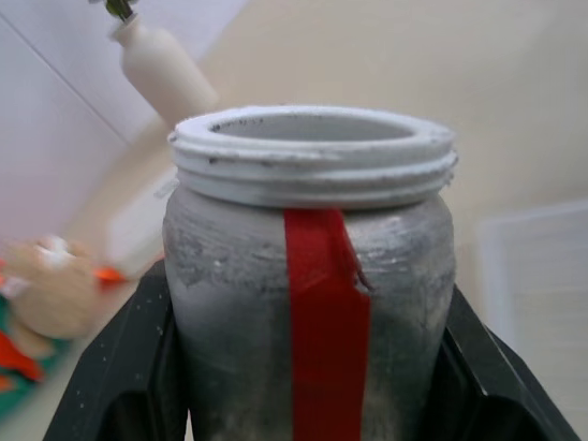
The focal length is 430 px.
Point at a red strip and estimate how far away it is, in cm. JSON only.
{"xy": [328, 310], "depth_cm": 5.5}
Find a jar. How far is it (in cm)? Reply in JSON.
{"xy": [252, 163], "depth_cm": 5.4}
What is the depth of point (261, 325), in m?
0.06
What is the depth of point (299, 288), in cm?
5.4
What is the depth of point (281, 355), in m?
0.06
